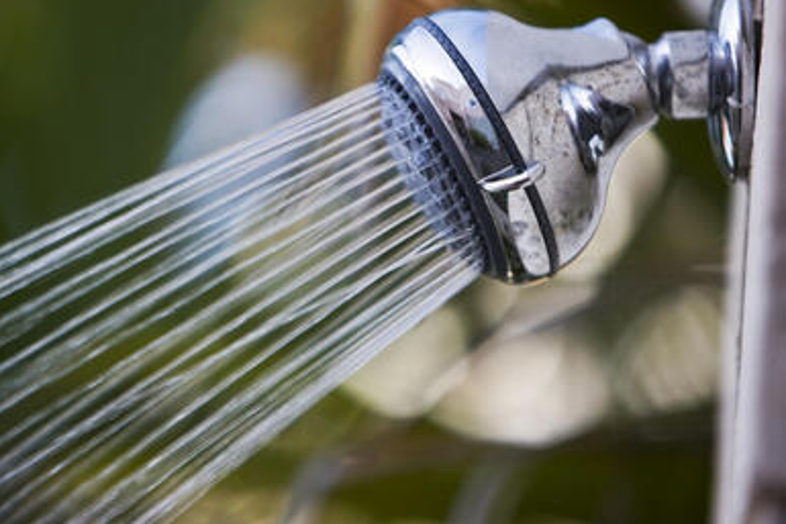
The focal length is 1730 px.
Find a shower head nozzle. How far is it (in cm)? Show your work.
Location: (556, 115)
Endpoints: (405, 151), (752, 66)
Size in pixels = sqrt((752 - 405)^2 + (151 - 66)^2) = 357 px
Physical size ≈ 11.5 cm
Depth = focal length * physical size / size in pixels = 1730 * 11.5 / 357 = 55.7 cm
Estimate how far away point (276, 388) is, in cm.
67.8
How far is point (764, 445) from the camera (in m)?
0.37
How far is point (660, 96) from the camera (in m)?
0.57
